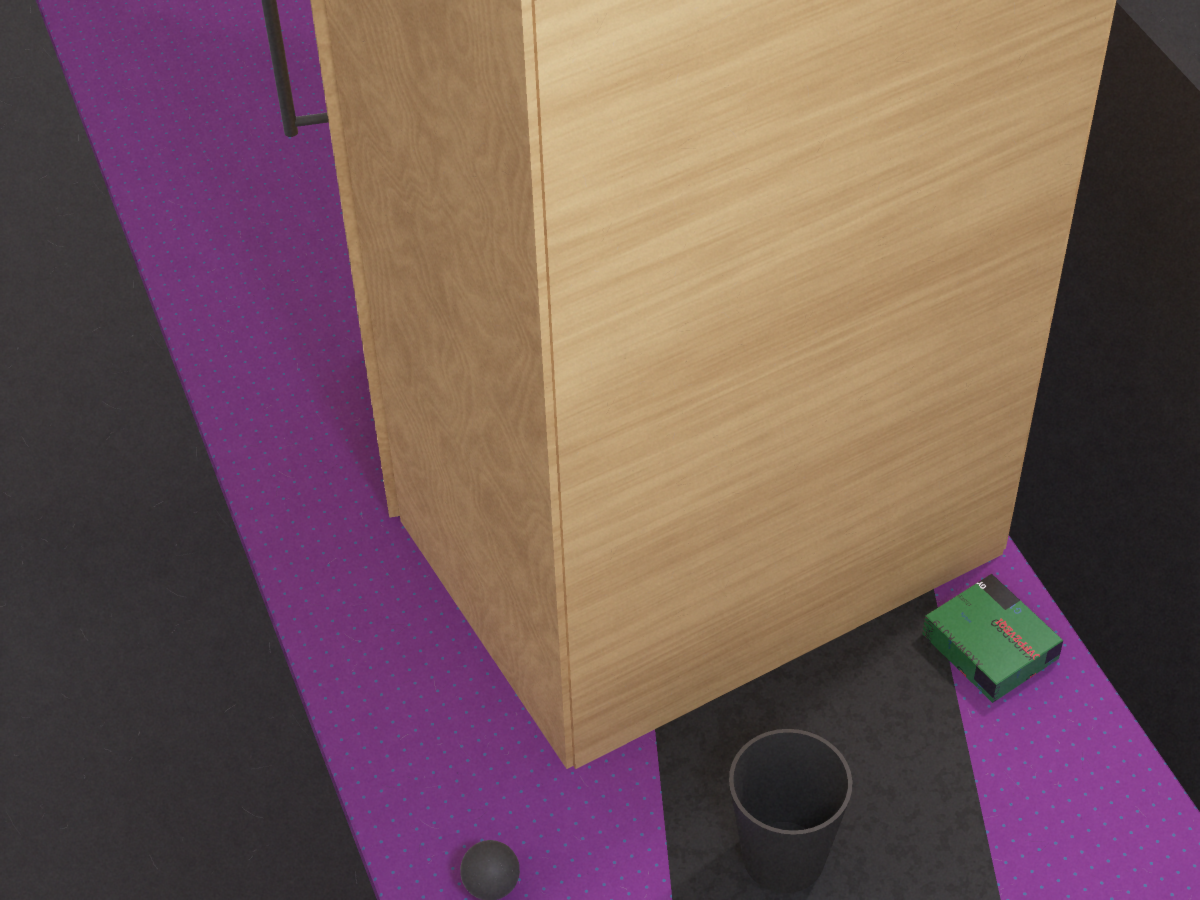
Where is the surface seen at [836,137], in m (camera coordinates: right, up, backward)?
(0.141, 0.186, -1.256)

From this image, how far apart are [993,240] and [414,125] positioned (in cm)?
39.9

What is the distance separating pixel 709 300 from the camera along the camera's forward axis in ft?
4.259

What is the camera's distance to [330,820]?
95.53 inches

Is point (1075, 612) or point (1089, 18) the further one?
point (1075, 612)

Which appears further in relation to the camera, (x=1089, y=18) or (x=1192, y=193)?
(x=1192, y=193)

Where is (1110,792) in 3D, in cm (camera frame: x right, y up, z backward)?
(38.1, -25.5, -157.6)

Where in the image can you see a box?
[992, 637]

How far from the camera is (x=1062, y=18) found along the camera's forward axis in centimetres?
129.2

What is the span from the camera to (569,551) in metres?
1.401

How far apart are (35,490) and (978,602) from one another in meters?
1.511

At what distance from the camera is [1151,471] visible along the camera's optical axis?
6.782 ft

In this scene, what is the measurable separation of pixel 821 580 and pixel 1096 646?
2.644ft

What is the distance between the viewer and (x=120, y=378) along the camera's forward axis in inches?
113.74

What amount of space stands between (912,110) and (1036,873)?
0.587 metres

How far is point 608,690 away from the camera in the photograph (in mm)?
1547

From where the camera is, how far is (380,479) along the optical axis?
1791mm

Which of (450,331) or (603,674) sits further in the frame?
(603,674)

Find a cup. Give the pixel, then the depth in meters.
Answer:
[788, 798], 1.542 meters
